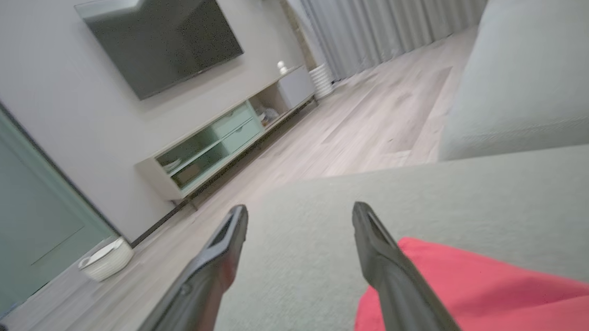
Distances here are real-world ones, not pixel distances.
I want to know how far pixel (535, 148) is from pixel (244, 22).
About 3.10 m.

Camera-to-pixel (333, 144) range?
Pixel (333, 144) sits about 1.74 m away.

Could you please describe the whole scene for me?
This is a tilted view of a living room, seen from just above a grey upholstered surface with a piece of red fabric lying on it. Two dark gripper fingers reach in from the bottom edge. In the background, a screen hangs on a pale wall above a low cabinet, with a wooden-looking floor and grey curtains beyond.

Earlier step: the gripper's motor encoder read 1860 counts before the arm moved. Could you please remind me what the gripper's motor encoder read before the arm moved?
It read 1860 counts.

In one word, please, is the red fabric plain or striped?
Plain.

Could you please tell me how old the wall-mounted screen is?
Sorry, the photo can't show its age.

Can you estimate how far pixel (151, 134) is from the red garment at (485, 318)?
About 2.32 m.

